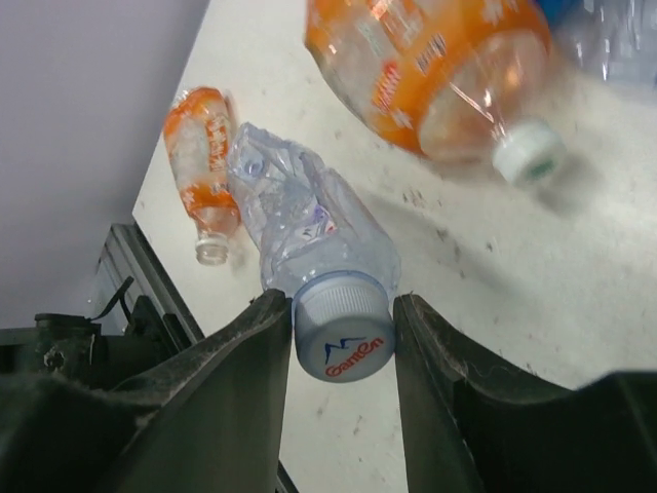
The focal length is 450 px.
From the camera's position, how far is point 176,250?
543mm

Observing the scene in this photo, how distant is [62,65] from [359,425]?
1.884ft

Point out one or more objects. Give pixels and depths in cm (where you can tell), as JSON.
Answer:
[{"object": "clear bottle", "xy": [315, 231]}, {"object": "worktop", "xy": [639, 287], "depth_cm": 19.2}]

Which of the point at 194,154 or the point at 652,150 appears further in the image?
the point at 194,154

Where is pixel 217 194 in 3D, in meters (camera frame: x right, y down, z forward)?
(-0.103, -0.048, 0.421)

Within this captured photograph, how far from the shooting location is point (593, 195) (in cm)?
21.1

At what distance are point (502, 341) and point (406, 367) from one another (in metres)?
0.144

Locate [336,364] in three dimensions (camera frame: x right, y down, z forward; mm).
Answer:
(2, 34, 131)

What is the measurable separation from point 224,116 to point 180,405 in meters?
0.458

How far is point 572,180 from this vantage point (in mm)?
220

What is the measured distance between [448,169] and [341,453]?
0.665 ft

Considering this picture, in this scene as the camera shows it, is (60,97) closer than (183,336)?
No

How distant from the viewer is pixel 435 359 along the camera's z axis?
8.6 cm

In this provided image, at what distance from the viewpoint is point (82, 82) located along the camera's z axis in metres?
0.599

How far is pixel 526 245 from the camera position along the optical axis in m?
0.232

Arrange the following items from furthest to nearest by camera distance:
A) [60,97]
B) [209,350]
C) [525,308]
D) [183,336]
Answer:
[60,97]
[183,336]
[525,308]
[209,350]

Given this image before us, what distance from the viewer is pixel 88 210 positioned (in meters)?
0.680

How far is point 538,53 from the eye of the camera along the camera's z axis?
21.0 cm
